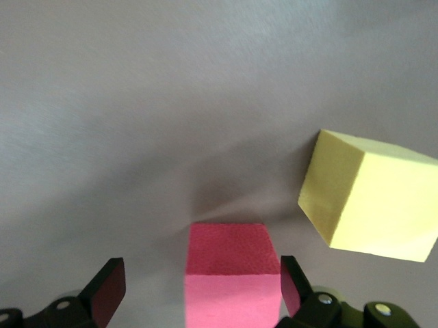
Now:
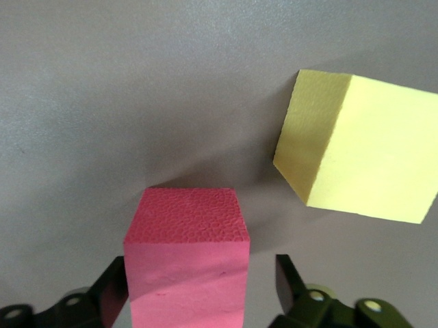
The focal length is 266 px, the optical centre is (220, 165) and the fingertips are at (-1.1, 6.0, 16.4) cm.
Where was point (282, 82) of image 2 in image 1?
[305, 138]
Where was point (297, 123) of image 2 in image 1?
[319, 175]
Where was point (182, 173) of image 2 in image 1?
[221, 211]
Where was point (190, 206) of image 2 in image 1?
[231, 241]
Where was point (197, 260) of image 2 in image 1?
[241, 289]
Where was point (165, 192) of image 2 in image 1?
[208, 227]
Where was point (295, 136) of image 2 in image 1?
[318, 187]
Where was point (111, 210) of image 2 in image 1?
[161, 241]
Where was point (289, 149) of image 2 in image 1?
[313, 197]
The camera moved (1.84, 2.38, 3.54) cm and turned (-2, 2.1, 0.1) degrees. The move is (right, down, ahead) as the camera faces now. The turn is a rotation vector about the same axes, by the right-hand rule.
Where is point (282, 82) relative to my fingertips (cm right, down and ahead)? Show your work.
Same point in image 1: (305, 138)
Lens distortion: small
With the camera's turn undone = (305, 138) rotated by (2, -2.1, -0.1) degrees = (295, 129)
Shift in y = 129 - 82 = 47 px
Pixels from centre = 129 - 165 = -36 px
Depth = (focal length * move down - pixels from centre * move ahead) / shift = (266 * 2.38 - (-36) * 3.54) / 47 = (633.08 - (-127.44)) / 47 = 760.52 / 47 = 16.2 cm
Right of the camera = (x - centre x) * depth / focal length = (282 - 220) * 16.2 / 266 = 3.8 cm
Down from the camera = (y - centre y) * depth / focal length = (82 - 165) * 16.2 / 266 = -5.1 cm
Offset = (right, down, depth) - fingertips = (3.8, -5.1, 16.2) - (-1.1, 6.0, 16.4) = (4.9, -11.1, -0.2) cm
Between the fingers? no
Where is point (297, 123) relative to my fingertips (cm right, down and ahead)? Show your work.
Same point in image 1: (319, 175)
Lens distortion: small
With the camera's turn undone = (319, 175) rotated by (2, -2.1, -0.1) degrees = (308, 165)
Shift in y = 165 - 123 = 42 px
Pixels from centre = 165 - 165 = 0 px
Depth = (focal length * move down - pixels from centre * move ahead) / shift = (266 * 2.38 - 0 * 3.54) / 42 = (633.08 - 0) / 42 = 633.08 / 42 = 15.1 cm
Right of the camera = (x - centre x) * depth / focal length = (297 - 220) * 15.1 / 266 = 4.4 cm
Down from the camera = (y - centre y) * depth / focal length = (123 - 165) * 15.1 / 266 = -2.4 cm
Offset = (right, down, depth) - fingertips = (4.4, -2.4, 15.1) - (-1.1, 6.0, 16.4) = (5.5, -8.4, -1.3) cm
Between the fingers? no
